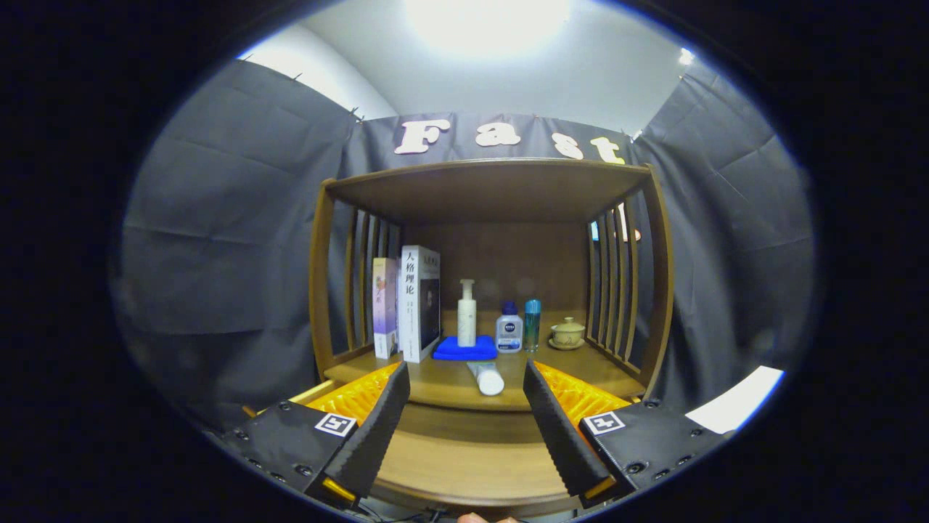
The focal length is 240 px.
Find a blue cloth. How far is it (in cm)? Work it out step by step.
Position in the image: (453, 353)
Opposite edges: (435, 349), (495, 347)
Apparent span = sqrt((495 - 435)^2 + (349 - 347)^2) = 60 px
Real span: about 12.3 cm
Depth = focal length * real span / apparent span = 240 * 12.3 / 60 = 49.2 cm
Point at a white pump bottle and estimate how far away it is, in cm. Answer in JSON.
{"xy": [466, 303], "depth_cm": 52.3}
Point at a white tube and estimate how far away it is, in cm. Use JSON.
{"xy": [485, 373], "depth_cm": 32.8}
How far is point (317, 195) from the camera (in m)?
0.847
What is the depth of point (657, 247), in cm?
26.3
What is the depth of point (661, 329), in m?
0.243
